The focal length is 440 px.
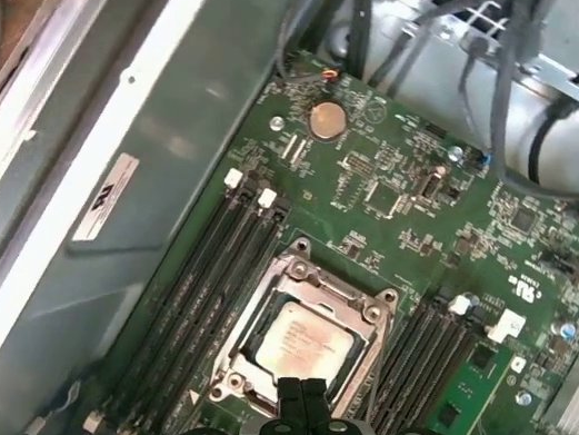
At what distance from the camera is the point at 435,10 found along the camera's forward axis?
256mm

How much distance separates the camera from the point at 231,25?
0.158 m

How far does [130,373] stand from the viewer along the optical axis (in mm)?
237

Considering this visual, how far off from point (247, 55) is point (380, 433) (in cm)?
20.7

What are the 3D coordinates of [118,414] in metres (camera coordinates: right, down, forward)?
(-0.093, 0.106, 0.231)

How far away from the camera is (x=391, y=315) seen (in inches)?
9.56

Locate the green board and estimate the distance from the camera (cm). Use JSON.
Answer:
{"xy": [388, 200], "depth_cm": 24.7}

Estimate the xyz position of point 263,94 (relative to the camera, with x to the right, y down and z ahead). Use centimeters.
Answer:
(-1.4, -6.9, 24.8)

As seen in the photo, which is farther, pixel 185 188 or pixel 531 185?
pixel 531 185

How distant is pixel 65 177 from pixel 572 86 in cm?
18.2

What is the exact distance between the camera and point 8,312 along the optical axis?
93 millimetres

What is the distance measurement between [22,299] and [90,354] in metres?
0.149

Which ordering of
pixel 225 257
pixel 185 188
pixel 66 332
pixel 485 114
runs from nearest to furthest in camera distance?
pixel 66 332 → pixel 185 188 → pixel 225 257 → pixel 485 114

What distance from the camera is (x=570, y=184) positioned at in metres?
0.264

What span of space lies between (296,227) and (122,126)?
0.513 feet

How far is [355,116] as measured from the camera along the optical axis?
9.81 inches

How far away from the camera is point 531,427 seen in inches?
9.60

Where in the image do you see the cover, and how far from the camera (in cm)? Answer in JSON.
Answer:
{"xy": [300, 279], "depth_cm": 23.8}

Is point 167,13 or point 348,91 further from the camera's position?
point 348,91
